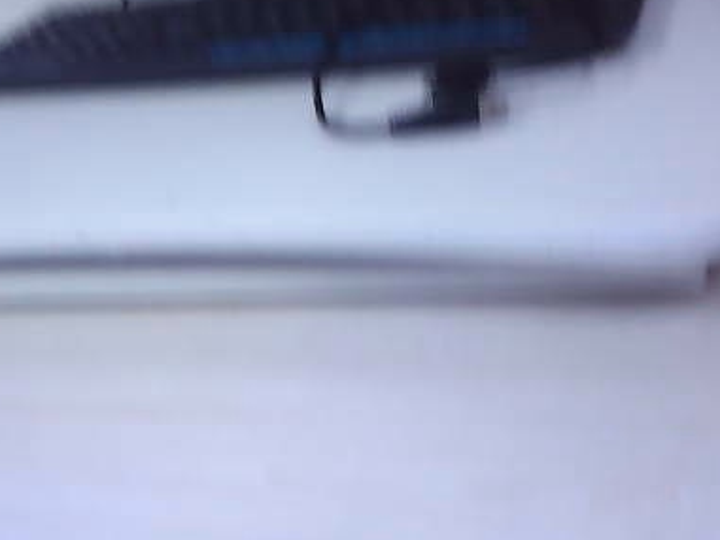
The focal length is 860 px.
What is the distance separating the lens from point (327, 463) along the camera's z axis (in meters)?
0.317

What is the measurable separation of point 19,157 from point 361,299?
21.9 cm

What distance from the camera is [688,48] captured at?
428mm

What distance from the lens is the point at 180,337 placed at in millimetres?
400

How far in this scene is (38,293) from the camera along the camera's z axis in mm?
431

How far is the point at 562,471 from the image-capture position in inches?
11.72

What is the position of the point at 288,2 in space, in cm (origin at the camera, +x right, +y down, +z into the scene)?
(-4.5, -16.6, 54.7)

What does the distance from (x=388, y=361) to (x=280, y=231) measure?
0.071 metres

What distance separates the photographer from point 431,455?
313 millimetres

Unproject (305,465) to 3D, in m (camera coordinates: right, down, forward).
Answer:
(-0.020, 0.073, 0.318)

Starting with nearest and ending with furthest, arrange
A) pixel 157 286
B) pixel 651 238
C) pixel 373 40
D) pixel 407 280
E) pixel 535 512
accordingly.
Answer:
pixel 535 512 → pixel 651 238 → pixel 407 280 → pixel 157 286 → pixel 373 40

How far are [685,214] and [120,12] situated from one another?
1.447 feet

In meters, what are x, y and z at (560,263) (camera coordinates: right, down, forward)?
(0.079, -0.002, 0.350)

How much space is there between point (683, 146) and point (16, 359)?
1.023 feet

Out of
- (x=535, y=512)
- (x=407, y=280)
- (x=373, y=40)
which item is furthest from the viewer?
(x=373, y=40)

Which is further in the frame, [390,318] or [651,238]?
[390,318]

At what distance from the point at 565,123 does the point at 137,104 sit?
255 millimetres

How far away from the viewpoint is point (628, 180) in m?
0.338

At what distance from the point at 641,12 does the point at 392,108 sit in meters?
0.126

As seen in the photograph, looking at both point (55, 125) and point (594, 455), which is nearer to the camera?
point (594, 455)

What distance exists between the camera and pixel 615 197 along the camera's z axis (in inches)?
13.00

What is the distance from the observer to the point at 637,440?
0.997ft

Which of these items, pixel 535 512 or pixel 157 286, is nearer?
pixel 535 512
